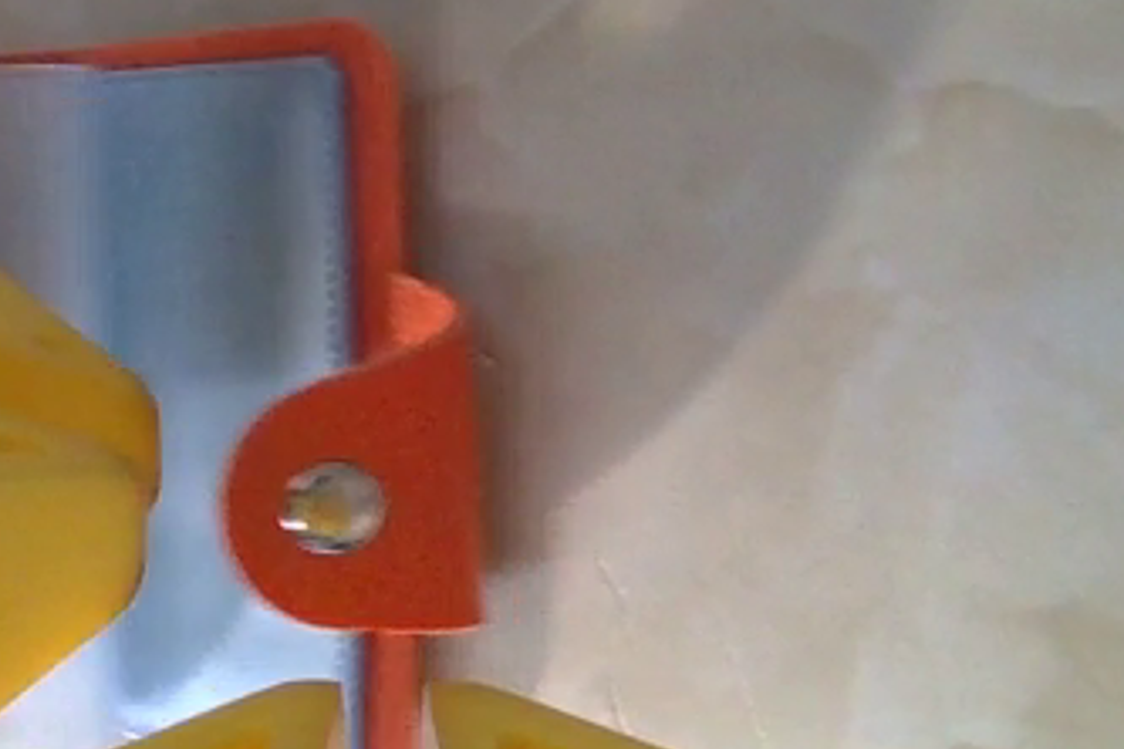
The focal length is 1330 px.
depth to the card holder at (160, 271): 174 millimeters
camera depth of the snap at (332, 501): 137 millimeters
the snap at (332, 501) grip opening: 11 millimeters
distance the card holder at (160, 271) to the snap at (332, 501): 49 millimeters
